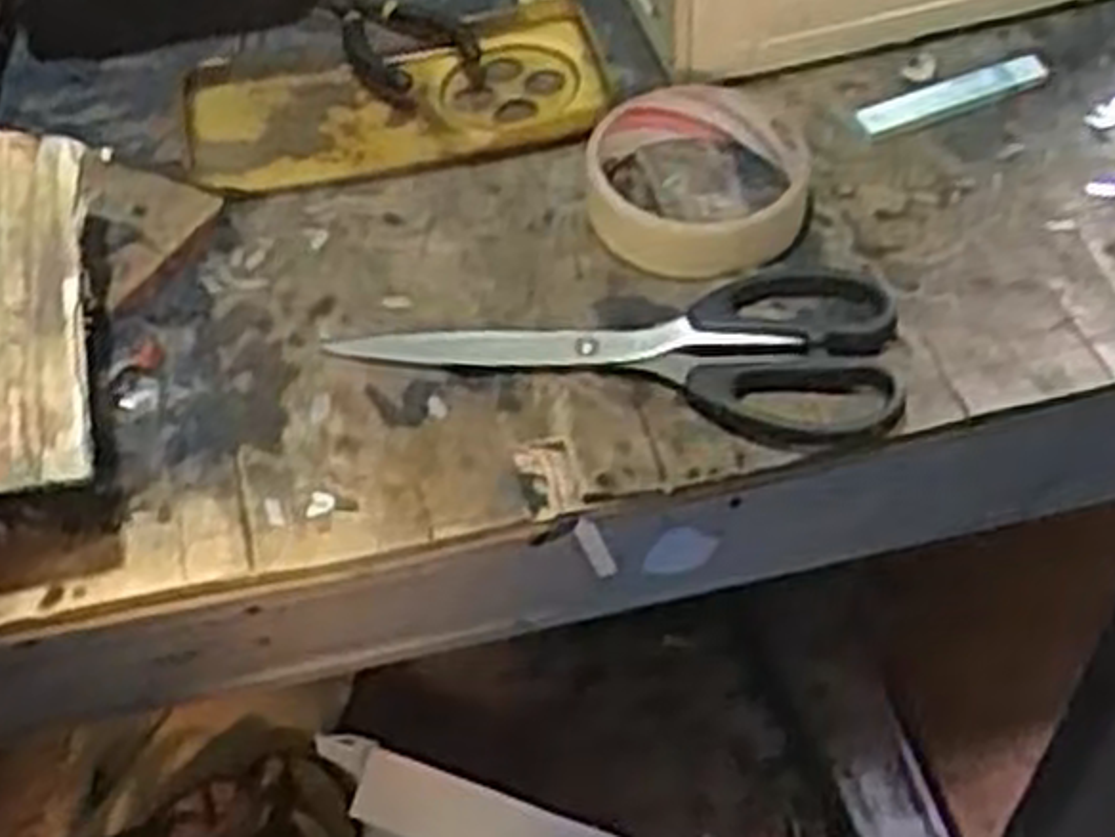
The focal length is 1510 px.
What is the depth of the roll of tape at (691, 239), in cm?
55.0
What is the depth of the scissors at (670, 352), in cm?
51.7
